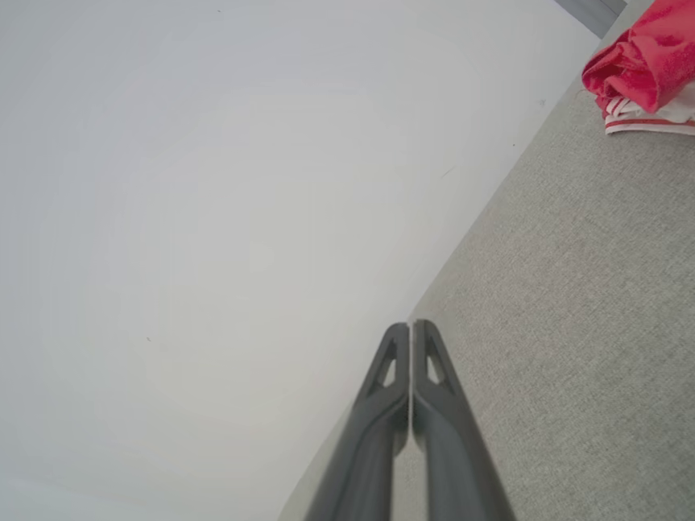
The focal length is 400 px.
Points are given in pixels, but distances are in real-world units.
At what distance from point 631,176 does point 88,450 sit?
1.075m

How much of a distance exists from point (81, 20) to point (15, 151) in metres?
0.207

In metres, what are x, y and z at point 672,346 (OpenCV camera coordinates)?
(0.141, 0.038, 0.154)

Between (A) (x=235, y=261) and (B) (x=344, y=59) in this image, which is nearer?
(B) (x=344, y=59)

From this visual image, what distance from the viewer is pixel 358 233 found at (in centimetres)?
64.0

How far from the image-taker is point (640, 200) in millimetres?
203

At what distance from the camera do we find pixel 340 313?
0.707 meters

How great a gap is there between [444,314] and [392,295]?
30.7 cm

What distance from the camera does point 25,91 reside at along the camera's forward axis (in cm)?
55.3

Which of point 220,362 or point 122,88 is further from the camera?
point 220,362

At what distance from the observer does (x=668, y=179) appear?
0.630 feet

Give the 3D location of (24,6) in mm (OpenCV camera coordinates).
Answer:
(-382, -302, 506)

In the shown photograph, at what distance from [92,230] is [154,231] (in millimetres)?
91

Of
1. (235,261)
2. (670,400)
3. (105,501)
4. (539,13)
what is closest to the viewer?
(670,400)

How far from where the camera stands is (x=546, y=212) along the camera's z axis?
0.285 m

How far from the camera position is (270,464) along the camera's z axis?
2.926ft

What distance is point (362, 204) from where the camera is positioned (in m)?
0.618

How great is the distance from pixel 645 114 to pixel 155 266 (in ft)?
2.231

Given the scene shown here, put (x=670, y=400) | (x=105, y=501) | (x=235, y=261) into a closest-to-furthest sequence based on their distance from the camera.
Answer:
(x=670, y=400) < (x=235, y=261) < (x=105, y=501)

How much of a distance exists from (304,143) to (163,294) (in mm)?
353

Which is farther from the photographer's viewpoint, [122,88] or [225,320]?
[225,320]

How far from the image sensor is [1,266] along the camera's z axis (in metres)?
0.684

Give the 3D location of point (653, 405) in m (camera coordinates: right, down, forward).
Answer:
(0.130, 0.062, 0.152)
